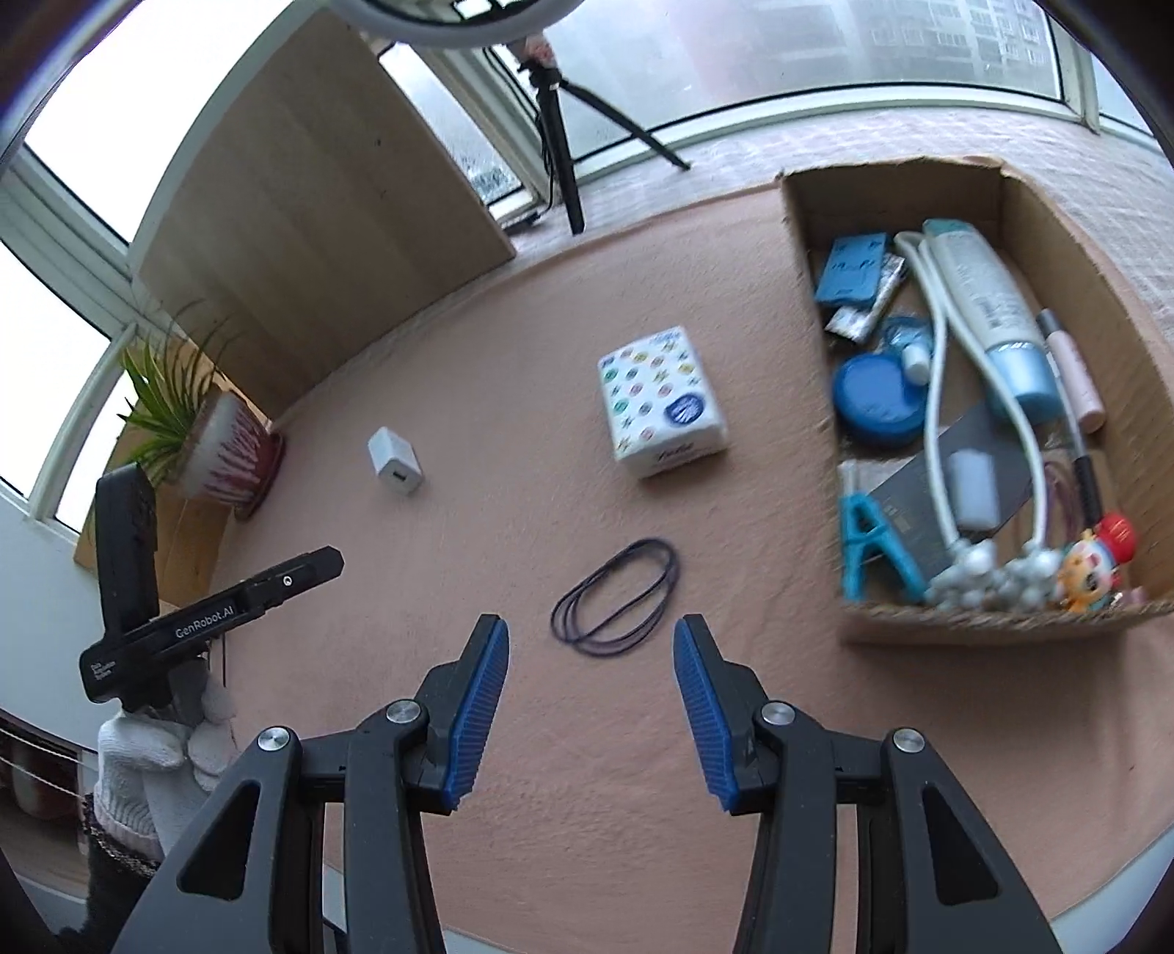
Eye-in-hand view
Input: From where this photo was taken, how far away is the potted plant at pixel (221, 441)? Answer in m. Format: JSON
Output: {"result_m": 0.420}
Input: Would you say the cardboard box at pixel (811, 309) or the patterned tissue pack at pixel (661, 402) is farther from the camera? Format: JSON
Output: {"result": "patterned tissue pack"}
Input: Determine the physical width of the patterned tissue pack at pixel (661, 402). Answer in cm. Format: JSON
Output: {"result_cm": 5.5}
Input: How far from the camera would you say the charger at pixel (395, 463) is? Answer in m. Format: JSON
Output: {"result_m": 0.306}
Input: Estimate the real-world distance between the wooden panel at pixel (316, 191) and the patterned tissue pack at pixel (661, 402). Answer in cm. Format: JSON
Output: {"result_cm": 47.5}
